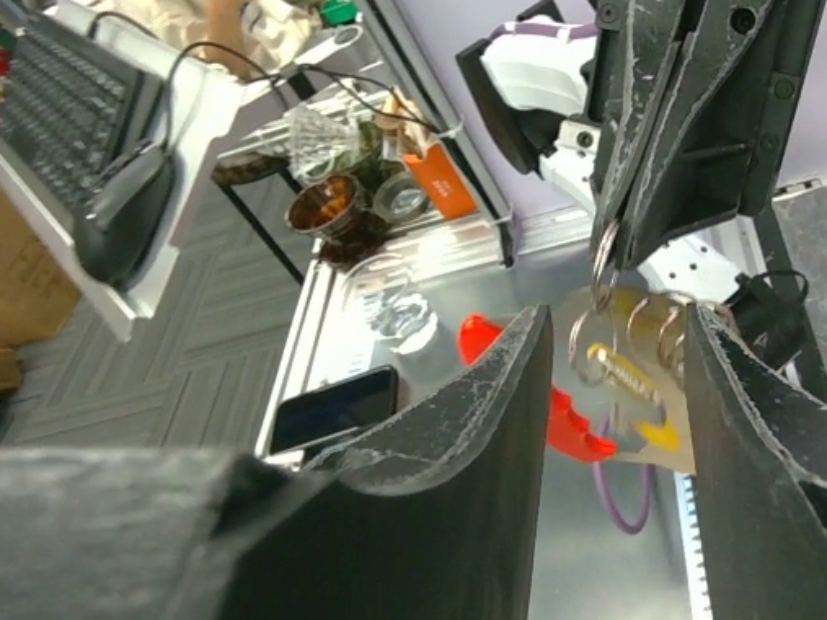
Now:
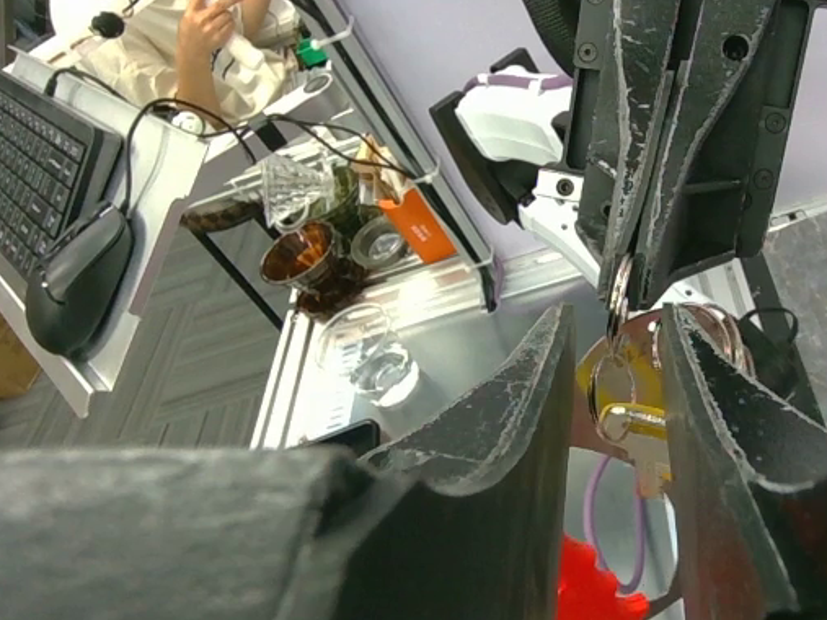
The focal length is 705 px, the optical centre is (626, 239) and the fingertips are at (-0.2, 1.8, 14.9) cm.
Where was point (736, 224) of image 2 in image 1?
[740, 185]
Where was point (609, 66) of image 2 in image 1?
[624, 31]
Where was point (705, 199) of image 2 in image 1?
[709, 162]
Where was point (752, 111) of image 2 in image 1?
[761, 79]
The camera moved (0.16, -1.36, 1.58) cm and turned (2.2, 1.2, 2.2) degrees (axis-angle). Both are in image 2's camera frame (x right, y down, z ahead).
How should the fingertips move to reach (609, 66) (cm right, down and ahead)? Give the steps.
Match in image 1: (624, 31)
Lens distortion: small
Without the rotation = (624, 31) rotated by (-2.2, -1.2, -2.2) degrees = (602, 61)
Shift in x = 602 - 609 = -7 px, too small to triangulate
Depth ≈ 21.7 cm
Right of the camera = (x - centre x) × depth / focal length = (609 - 626) × 21.7 / 705 = -0.5 cm
Down from the camera = (y - centre y) × depth / focal length = (66 - 239) × 21.7 / 705 = -5.3 cm
Offset = (right, down, depth) - fingertips = (-0.5, -5.3, 21.7) - (-0.2, 1.8, 14.9) = (-0.3, -7.1, 6.8) cm
Between the fingers? no
